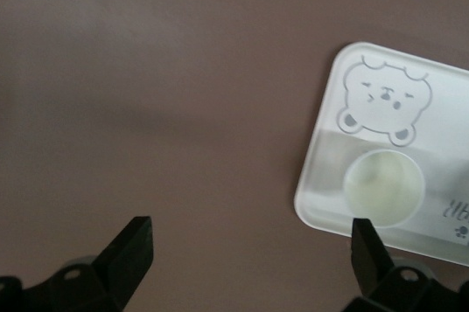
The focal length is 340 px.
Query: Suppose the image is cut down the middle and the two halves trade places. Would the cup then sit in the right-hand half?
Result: No.
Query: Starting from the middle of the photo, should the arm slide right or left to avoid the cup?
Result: Left.
